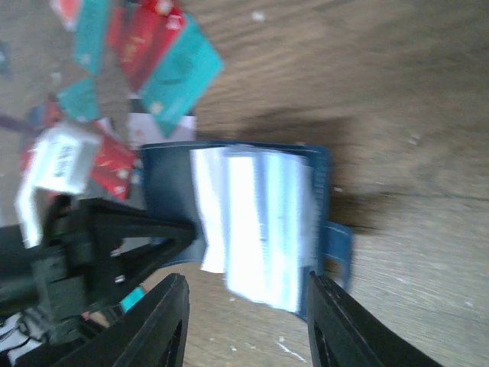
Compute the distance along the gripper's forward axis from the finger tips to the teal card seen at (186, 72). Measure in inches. 6.8
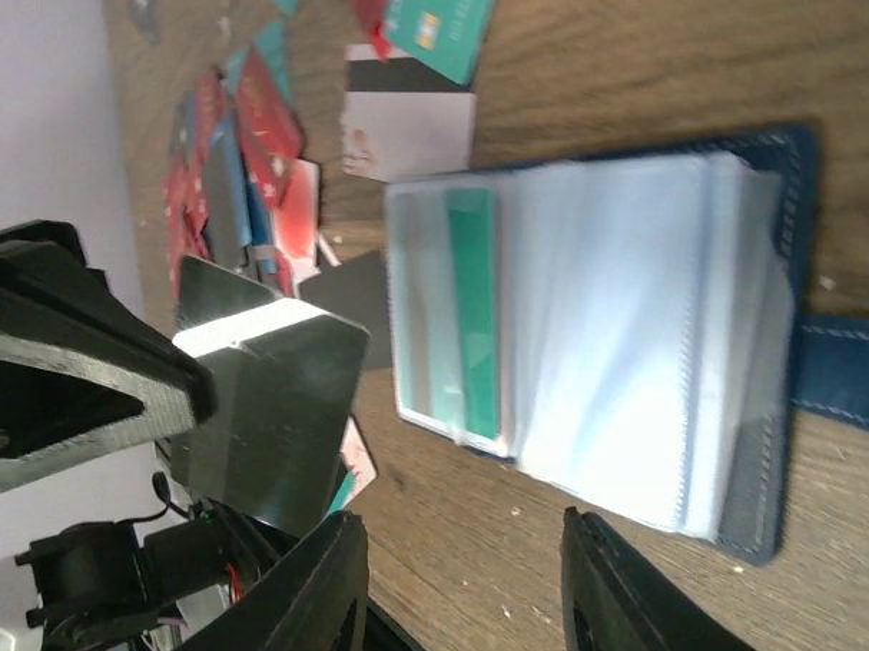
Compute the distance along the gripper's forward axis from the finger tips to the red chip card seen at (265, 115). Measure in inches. 10.4
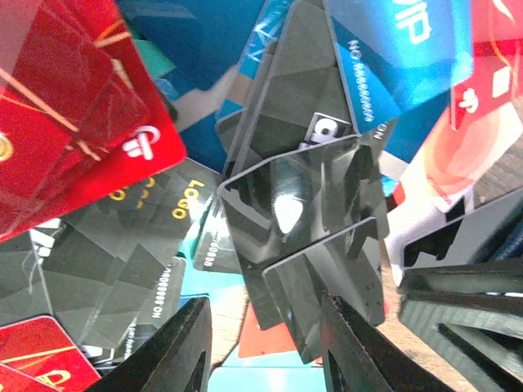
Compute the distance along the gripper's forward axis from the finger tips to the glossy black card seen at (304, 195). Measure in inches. 1.6
